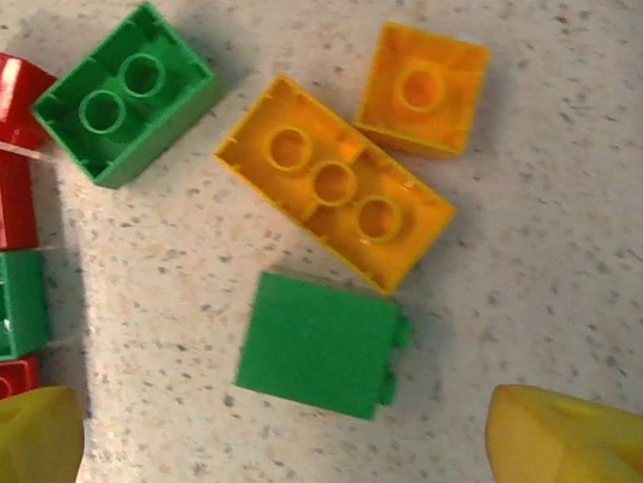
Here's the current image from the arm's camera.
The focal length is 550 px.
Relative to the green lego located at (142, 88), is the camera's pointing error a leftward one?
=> no
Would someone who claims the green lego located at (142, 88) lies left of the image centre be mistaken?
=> no
